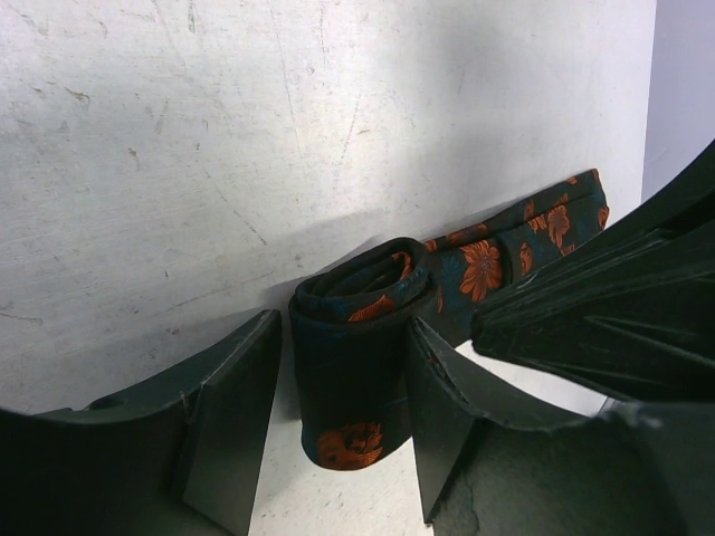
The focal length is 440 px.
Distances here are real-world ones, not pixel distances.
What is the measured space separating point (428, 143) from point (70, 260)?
157 millimetres

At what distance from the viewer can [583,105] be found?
0.360 meters

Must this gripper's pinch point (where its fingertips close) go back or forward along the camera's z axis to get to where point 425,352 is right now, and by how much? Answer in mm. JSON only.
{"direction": "back", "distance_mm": 42}

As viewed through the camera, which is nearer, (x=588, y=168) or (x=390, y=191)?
(x=390, y=191)

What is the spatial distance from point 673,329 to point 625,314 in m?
0.015

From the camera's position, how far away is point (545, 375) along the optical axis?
14.76 inches

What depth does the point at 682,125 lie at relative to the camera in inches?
21.67

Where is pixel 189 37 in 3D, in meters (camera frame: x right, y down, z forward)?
(-0.046, -0.065, 0.120)

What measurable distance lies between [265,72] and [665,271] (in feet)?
0.436

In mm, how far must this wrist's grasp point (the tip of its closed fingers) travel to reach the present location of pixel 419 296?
28

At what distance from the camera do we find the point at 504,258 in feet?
0.805

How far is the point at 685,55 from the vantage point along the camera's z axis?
527mm

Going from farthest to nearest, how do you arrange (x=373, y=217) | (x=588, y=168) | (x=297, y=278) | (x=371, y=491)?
(x=588, y=168), (x=371, y=491), (x=373, y=217), (x=297, y=278)

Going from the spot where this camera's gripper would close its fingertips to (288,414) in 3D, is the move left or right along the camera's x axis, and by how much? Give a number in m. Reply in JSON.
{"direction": "left", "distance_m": 0.020}

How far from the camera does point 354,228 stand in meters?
0.178

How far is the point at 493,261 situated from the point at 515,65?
0.124 m

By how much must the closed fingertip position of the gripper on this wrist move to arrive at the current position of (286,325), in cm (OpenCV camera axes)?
(-2.0, 0.2, 1.0)

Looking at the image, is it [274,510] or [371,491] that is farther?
[371,491]

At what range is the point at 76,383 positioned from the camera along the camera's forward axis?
0.111 m

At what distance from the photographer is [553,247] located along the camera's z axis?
296 millimetres

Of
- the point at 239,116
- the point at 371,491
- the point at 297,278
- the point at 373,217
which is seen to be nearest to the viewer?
the point at 239,116

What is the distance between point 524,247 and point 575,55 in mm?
180

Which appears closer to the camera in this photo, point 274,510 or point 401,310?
point 401,310

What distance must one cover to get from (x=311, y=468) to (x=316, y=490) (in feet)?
0.040

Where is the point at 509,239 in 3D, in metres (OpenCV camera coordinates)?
(0.089, -0.019, 0.251)

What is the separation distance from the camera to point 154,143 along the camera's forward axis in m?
0.117

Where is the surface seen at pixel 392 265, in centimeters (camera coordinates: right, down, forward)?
(1.4, -0.3, 16.4)
